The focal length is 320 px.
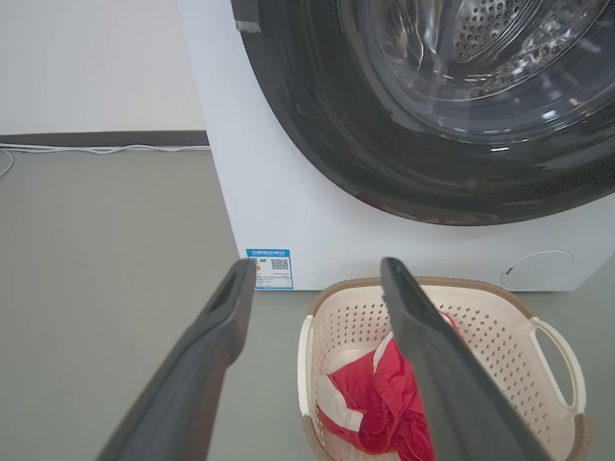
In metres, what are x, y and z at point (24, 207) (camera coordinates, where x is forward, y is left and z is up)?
(0.797, 0.719, 0.058)

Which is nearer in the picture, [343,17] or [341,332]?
[343,17]

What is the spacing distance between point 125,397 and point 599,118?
2.285ft

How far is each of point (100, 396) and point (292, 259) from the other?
1.156 feet

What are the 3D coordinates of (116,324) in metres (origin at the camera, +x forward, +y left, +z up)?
(0.561, 0.334, -0.165)

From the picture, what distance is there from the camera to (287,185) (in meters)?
0.389

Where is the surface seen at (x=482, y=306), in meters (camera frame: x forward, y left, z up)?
(0.430, -0.246, -0.107)

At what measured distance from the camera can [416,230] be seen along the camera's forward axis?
42.3cm

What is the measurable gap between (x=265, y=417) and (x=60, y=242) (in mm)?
602

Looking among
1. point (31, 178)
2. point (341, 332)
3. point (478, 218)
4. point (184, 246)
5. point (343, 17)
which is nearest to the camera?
point (343, 17)

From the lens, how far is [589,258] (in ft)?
1.468

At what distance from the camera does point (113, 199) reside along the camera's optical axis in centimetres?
80.6

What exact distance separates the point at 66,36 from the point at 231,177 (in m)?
0.779

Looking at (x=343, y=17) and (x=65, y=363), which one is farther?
(x=65, y=363)

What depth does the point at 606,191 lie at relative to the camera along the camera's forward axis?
1.053 feet

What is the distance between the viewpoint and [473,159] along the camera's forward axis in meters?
0.332

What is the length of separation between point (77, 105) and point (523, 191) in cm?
114.8

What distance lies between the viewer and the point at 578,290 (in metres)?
0.550

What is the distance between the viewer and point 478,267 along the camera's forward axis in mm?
475

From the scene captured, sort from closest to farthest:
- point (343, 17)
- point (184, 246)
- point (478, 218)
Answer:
point (343, 17), point (478, 218), point (184, 246)

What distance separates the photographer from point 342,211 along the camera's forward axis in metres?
0.411

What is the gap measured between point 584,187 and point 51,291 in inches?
34.24

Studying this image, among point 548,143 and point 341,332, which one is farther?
point 341,332
